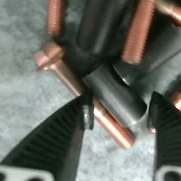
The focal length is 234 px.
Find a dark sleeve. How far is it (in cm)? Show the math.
Position in the image: (115, 99)
Endpoints: (94, 70), (138, 119)
Size in pixels = sqrt((138 - 94)^2 + (119 - 70)^2) = 66 px
Real size: about 3.3 cm
Distance from the camera = focal length * real size / size in pixels = 234 * 3.3 / 66 = 11.7 cm
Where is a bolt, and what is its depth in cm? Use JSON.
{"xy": [68, 74], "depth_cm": 11.6}
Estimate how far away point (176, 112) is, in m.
0.105
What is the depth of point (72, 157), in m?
0.092
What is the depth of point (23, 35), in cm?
11.6
